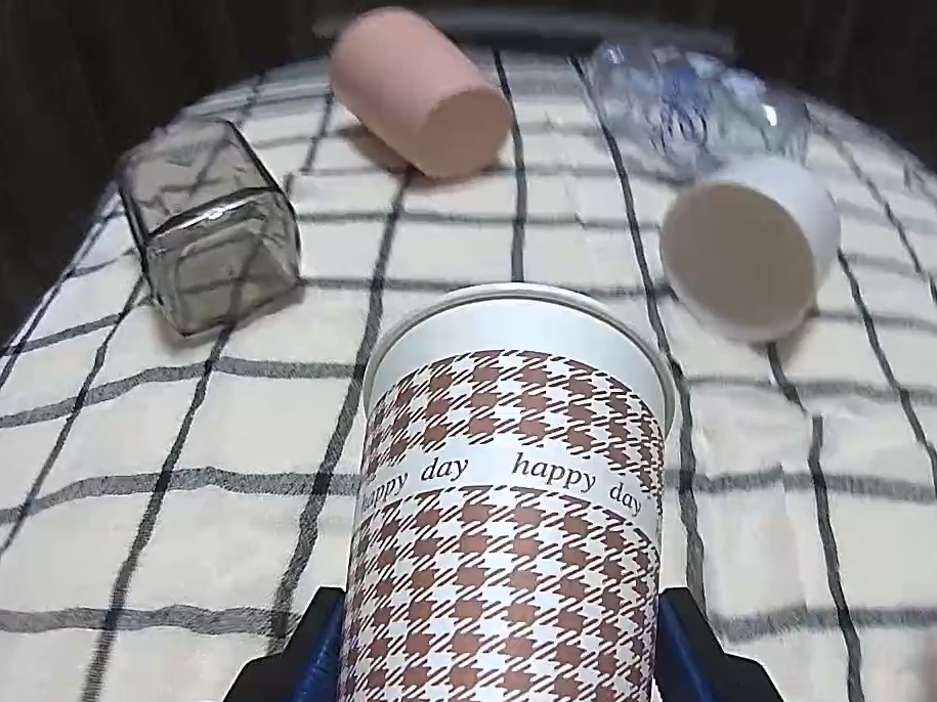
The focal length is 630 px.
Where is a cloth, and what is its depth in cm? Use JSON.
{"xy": [904, 513], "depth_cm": 19.8}
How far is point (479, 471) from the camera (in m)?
0.10
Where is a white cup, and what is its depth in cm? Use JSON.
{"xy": [751, 245], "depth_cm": 21.9}
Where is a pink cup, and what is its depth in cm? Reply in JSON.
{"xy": [403, 78], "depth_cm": 28.3}
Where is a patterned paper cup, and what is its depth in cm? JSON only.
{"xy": [500, 618], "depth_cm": 8.6}
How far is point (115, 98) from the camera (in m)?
0.74
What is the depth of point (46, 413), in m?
0.21
